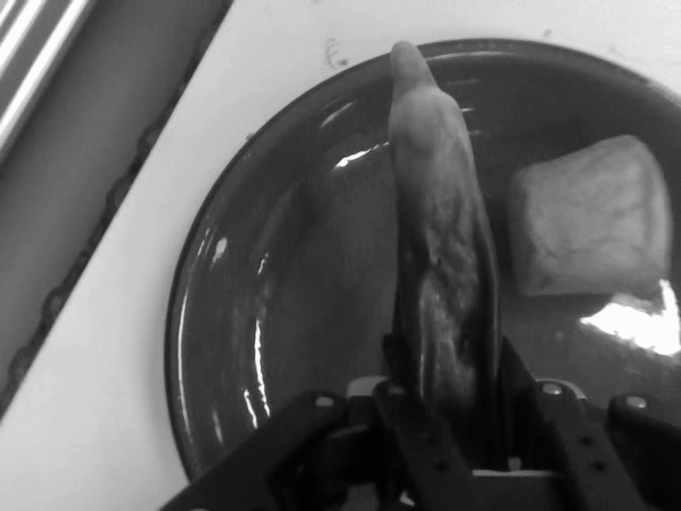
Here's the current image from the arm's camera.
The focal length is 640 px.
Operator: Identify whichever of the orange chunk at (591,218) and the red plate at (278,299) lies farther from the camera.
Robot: The red plate
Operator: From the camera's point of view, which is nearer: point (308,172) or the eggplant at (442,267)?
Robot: The eggplant at (442,267)
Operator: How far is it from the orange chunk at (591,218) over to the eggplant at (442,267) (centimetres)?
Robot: About 10.2 cm
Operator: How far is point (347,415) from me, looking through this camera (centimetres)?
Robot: About 13.6 cm
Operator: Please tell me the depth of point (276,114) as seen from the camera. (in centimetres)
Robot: About 27.9 cm
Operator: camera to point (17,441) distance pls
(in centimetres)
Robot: About 27.8 cm
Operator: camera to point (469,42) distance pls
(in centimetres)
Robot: About 27.5 cm
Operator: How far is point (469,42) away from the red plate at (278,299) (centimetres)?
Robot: About 13.7 cm
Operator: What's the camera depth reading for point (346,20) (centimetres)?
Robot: About 31.4 cm
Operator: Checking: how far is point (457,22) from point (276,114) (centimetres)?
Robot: About 10.2 cm
